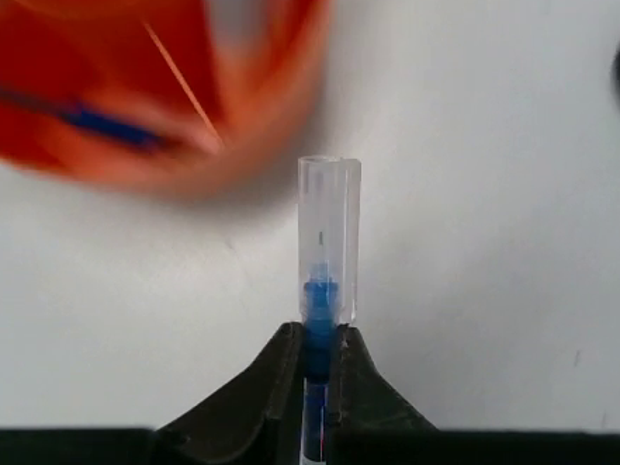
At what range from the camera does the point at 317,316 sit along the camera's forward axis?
0.137 m

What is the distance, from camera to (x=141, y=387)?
0.260 metres

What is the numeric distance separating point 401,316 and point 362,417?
0.596 ft

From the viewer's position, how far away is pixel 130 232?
0.262m

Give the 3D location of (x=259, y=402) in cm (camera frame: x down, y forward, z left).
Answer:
(2.8, 9.0, 0.8)

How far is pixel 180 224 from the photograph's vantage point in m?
0.262

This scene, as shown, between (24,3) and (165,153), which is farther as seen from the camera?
(165,153)

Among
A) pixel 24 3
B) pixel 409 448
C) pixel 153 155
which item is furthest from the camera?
pixel 153 155

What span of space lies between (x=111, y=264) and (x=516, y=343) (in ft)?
0.642

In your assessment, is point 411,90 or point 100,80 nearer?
point 100,80

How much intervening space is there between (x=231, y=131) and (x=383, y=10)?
111mm

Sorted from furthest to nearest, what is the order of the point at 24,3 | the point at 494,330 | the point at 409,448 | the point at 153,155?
the point at 494,330, the point at 153,155, the point at 24,3, the point at 409,448

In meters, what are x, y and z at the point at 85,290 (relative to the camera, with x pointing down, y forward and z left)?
(0.027, 0.262, 0.105)

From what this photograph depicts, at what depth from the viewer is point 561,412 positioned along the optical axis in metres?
0.257

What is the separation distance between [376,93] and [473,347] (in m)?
0.129

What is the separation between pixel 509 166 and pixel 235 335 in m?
0.152

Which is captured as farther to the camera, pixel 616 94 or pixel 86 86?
pixel 616 94

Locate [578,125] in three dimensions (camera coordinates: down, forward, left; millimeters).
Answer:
(-51, 260, -128)

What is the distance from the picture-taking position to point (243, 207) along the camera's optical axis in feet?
0.857

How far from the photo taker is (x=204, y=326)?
0.261m

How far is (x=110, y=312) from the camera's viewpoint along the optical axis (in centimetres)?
26.1

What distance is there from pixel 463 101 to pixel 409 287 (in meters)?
0.091

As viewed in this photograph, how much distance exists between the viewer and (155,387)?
26.0 centimetres
